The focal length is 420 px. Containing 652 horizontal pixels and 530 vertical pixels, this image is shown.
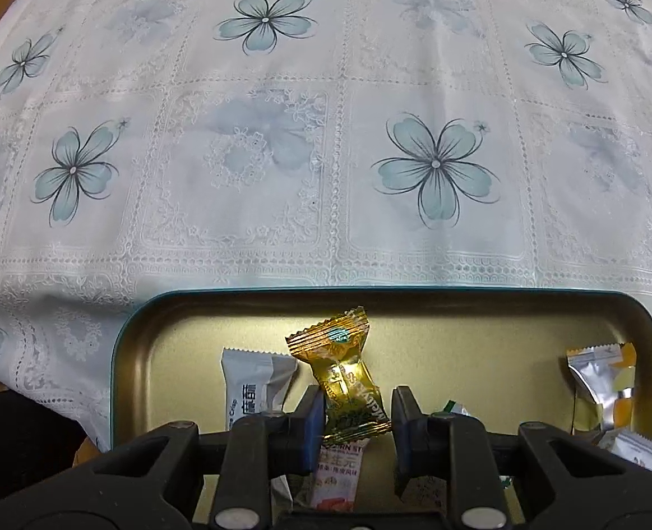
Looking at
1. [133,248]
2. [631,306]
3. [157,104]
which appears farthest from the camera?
[157,104]

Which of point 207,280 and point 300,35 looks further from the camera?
point 300,35

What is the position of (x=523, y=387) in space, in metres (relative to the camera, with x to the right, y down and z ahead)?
(0.111, 0.068, 0.211)

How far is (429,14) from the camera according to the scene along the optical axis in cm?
29.0

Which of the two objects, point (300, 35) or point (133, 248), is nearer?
point (133, 248)

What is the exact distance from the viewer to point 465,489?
0.210ft

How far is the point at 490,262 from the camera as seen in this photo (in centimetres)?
23.3

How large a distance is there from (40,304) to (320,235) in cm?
20.5

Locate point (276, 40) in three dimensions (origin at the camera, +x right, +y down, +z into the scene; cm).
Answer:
(-4.0, -17.0, 28.3)

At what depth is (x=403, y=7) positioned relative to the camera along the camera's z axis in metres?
0.293

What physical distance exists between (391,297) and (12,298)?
0.878 ft

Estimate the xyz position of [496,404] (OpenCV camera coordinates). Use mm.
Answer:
(94, 77, 209)

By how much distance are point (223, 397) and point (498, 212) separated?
0.639ft

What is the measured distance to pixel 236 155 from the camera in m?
0.256

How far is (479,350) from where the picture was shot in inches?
8.53

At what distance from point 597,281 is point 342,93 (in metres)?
0.212

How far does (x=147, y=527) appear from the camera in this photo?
52mm

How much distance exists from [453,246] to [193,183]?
16.4 cm

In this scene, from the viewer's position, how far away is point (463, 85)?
10.61 inches

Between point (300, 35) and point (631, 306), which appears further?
point (300, 35)

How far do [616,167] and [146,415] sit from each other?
1.176ft

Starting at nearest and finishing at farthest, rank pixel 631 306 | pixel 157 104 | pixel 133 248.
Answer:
pixel 631 306, pixel 133 248, pixel 157 104

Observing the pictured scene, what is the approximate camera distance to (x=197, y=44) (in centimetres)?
28.5
